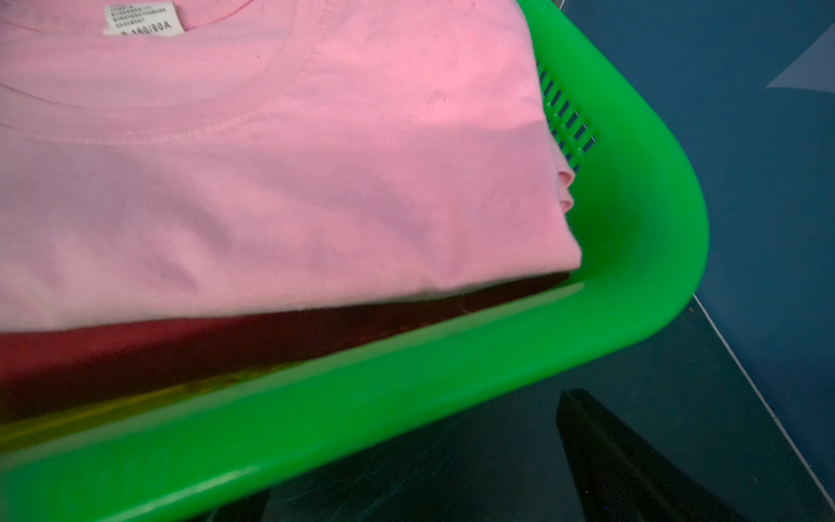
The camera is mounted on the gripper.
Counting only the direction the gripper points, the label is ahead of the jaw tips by 11.4 cm.
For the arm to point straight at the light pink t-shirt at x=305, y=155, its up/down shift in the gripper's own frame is 6.8 cm up.
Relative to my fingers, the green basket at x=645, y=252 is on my right.
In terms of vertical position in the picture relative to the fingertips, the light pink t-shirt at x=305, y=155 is further up.
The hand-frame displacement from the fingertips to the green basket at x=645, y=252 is 7.5 cm to the right, 4.5 cm up and 2.4 cm forward.
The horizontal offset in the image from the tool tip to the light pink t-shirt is 4.6 cm to the left.
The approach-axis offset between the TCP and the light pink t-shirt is 6.2 cm.
